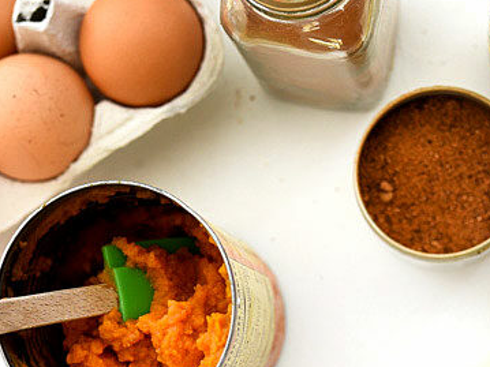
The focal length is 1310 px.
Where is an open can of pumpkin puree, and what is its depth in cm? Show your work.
Pixel: (157, 345)
Edges: (2, 263), (277, 356)
Apparent size = √((277 − 2)² + (356 − 263)²) = 290 px
Physical size ≈ 9.6 cm
Distance = focal length × physical size ÷ apparent size = 1310 × 9.6 ÷ 290 = 43.4 cm
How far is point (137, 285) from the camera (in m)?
0.424
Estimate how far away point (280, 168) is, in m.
0.485
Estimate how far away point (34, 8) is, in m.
0.432
